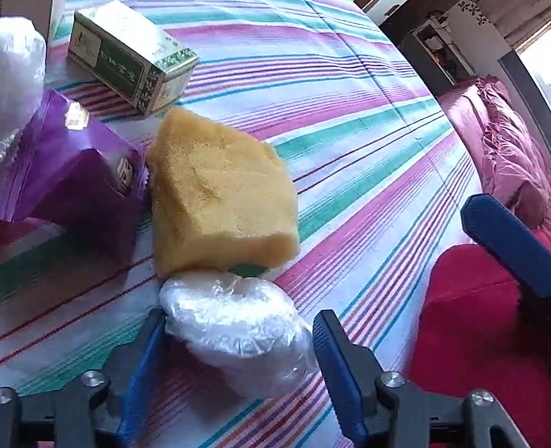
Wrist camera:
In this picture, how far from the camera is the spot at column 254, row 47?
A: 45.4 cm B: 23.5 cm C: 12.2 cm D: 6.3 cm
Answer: B
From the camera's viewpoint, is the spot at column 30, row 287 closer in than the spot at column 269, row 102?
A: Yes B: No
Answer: A
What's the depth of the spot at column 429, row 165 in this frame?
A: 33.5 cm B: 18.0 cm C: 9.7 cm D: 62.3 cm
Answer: A
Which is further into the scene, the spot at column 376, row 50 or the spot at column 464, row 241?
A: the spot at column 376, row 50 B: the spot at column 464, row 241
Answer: A
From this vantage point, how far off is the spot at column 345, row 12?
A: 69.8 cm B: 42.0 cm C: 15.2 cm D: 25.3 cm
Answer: B
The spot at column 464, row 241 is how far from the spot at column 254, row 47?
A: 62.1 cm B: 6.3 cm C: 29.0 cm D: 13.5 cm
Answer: C
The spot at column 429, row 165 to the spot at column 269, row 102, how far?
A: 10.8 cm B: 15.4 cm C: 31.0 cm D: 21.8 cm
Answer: D
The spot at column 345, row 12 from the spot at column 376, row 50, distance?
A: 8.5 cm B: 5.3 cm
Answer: A
